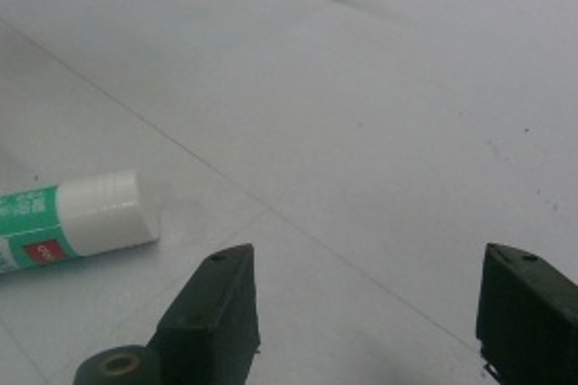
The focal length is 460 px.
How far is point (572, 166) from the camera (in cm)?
18.9
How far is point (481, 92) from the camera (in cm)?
22.0
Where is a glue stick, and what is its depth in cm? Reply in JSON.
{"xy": [9, 237], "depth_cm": 14.5}
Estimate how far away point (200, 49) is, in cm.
24.8
